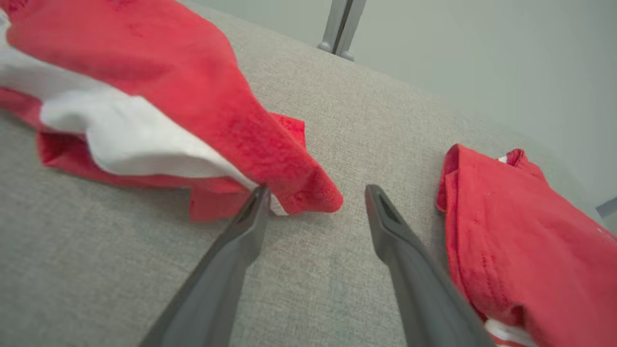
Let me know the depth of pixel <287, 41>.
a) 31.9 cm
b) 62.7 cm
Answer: a) 31.9 cm
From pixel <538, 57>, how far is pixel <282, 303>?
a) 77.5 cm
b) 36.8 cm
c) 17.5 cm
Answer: a) 77.5 cm
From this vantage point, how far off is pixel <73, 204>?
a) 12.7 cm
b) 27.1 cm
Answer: a) 12.7 cm
